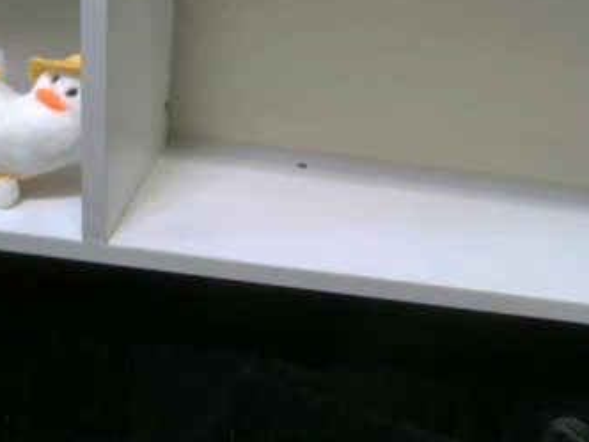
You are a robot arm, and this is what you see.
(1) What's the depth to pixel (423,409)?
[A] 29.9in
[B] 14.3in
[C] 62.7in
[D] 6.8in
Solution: [B]
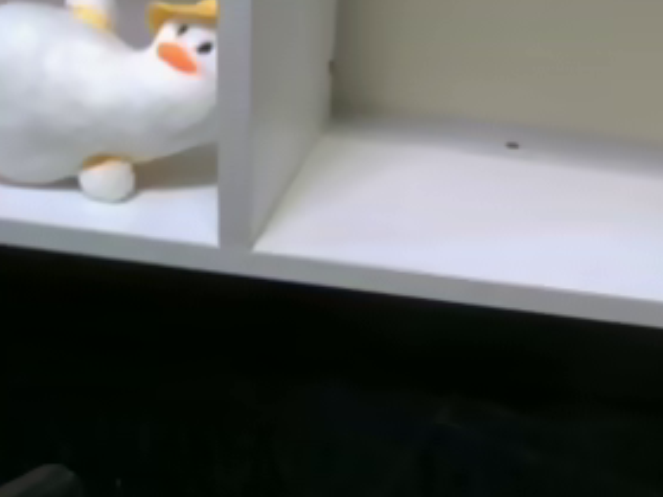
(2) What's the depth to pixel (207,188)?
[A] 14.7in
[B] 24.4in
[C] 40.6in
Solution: [A]
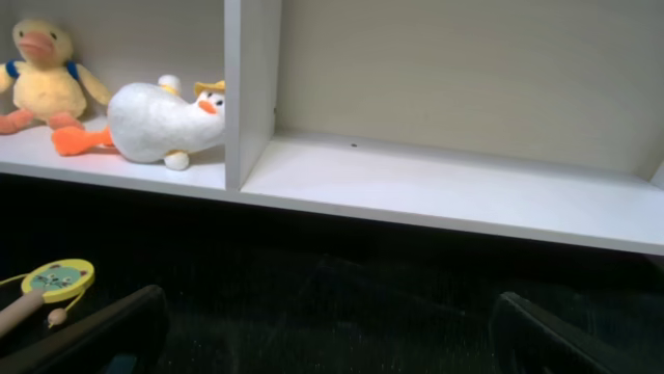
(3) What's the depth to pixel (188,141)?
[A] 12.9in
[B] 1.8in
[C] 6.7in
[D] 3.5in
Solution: [A]
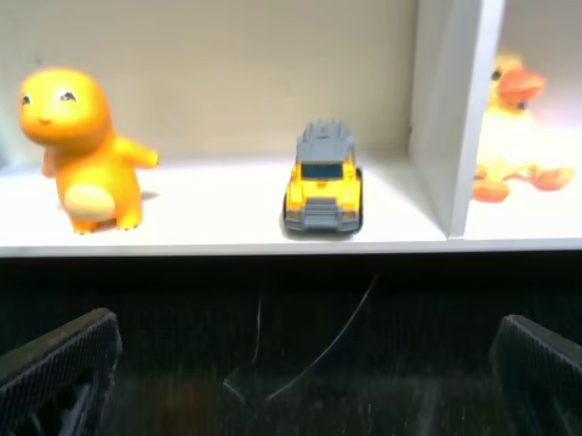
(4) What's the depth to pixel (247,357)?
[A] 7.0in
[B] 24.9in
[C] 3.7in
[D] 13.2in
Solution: [D]
